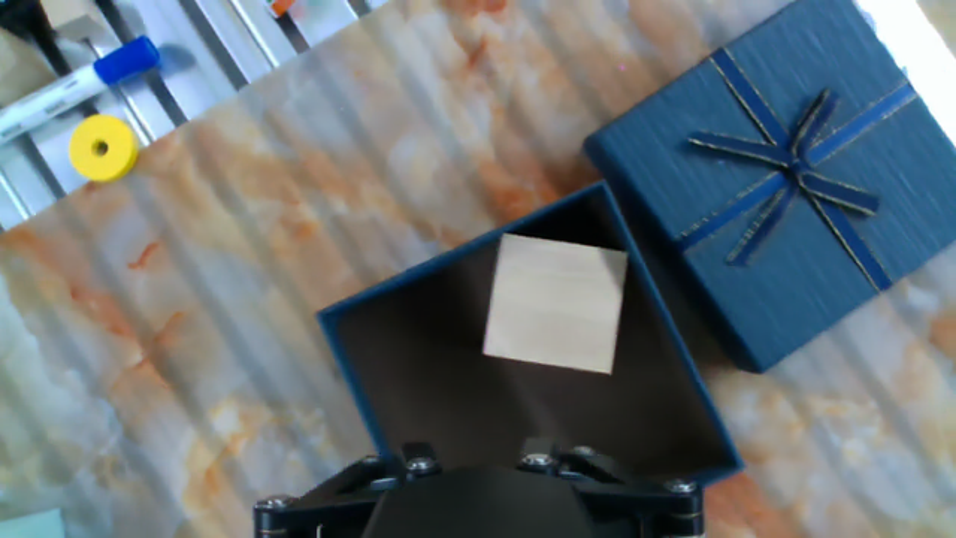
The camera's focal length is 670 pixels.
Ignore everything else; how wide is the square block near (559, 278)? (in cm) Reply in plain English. About 6.0 centimetres, judging by the image.
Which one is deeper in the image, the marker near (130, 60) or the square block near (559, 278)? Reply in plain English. I'd go with the marker.
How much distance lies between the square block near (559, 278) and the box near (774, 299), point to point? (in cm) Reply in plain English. Estimated: 11.5 centimetres.
